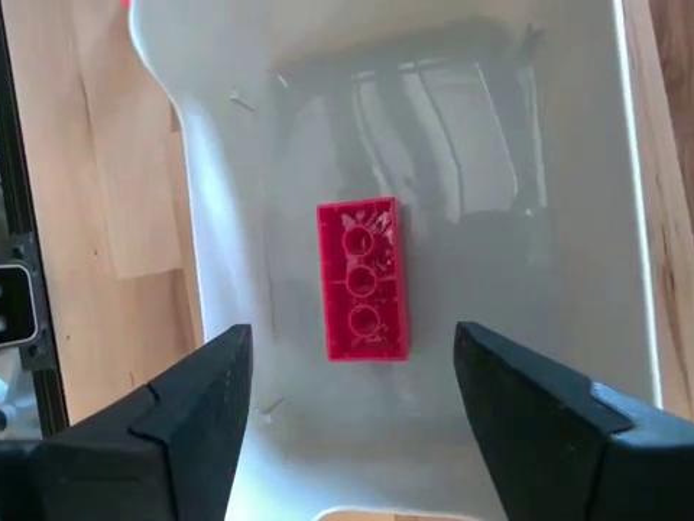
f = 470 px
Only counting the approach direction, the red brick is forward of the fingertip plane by 8.1 cm.
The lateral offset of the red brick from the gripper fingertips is 0.8 cm right.
